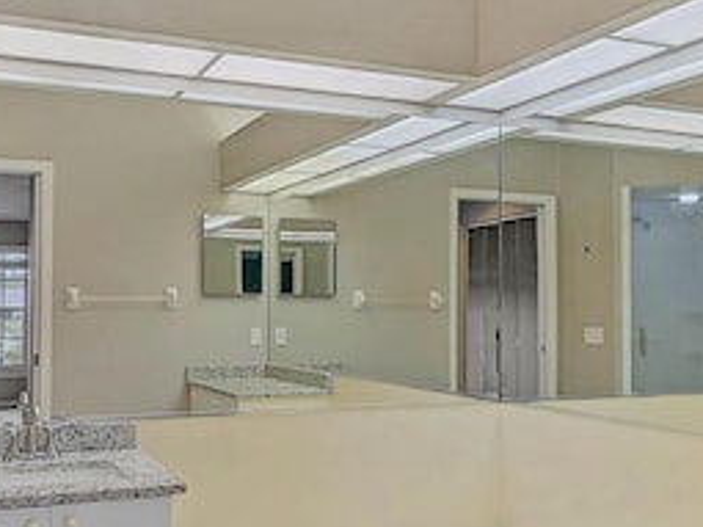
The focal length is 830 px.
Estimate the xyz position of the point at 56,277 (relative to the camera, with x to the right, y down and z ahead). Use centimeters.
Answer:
(-105, 5, 284)

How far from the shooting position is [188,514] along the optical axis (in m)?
2.91

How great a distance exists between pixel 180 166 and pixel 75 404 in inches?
37.6

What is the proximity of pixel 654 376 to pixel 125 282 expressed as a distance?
203 cm

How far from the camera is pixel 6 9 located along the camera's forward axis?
7.52ft

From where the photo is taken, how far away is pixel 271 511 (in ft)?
10.1

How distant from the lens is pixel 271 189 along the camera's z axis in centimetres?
330

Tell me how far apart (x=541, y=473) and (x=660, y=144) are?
1.34 m

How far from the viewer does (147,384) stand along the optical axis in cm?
291

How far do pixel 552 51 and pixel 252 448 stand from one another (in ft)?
5.65

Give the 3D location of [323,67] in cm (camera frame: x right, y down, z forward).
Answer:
(-11, -66, 286)

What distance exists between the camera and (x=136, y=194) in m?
3.00

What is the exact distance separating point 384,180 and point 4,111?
1595 millimetres

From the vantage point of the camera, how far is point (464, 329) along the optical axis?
368 cm

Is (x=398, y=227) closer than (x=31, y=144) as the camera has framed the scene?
No

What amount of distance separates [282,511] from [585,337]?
4.87 ft

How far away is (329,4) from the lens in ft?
9.01

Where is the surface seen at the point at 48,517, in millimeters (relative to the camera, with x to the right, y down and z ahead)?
(-821, 685, 2119)

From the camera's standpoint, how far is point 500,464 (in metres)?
3.54

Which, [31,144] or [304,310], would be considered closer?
[31,144]

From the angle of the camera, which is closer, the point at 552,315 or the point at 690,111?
the point at 690,111
